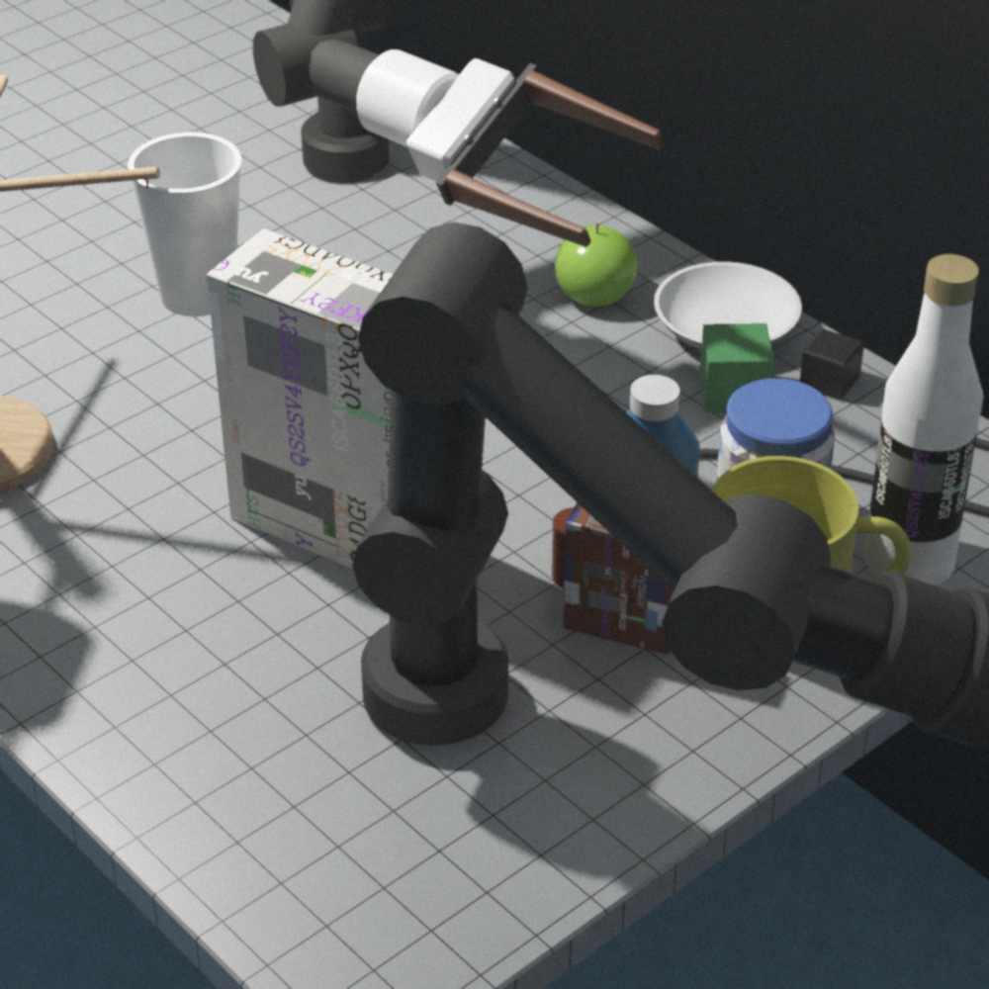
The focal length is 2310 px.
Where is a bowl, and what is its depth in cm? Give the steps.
Location: (726, 300)
Endpoints: (656, 309), (798, 299)
Apparent size = √((798 − 656)² + (309 − 299)²) = 142 px
Physical size ≈ 10.6 cm
Distance from the camera = focal length × physical size ÷ apparent size = 2310 × 10.6 ÷ 142 = 172.4 cm
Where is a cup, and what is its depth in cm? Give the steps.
Location: (188, 214)
Endpoints: (184, 134), (184, 315)
Apparent size = 315 − 134 = 181 px
Physical size ≈ 11.8 cm
Distance from the camera = focal length × physical size ÷ apparent size = 2310 × 11.8 ÷ 181 = 150.6 cm
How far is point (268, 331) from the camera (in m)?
1.43
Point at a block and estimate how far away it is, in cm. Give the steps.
Location: (832, 363)
Endpoints: (802, 354), (860, 374)
Apparent size = √((860 − 802)² + (374 − 354)²) = 61 px
Physical size ≈ 4.6 cm
Distance from the camera = focal length × physical size ÷ apparent size = 2310 × 4.6 ÷ 61 = 174.2 cm
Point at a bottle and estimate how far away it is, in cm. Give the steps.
Location: (930, 430)
Endpoints: (883, 410), (977, 425)
Apparent size = √((977 − 883)² + (425 − 410)²) = 95 px
Physical size ≈ 5.8 cm
Distance from the camera = focal length × physical size ÷ apparent size = 2310 × 5.8 ÷ 95 = 141.0 cm
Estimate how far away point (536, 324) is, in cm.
173.3
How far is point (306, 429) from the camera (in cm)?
146.6
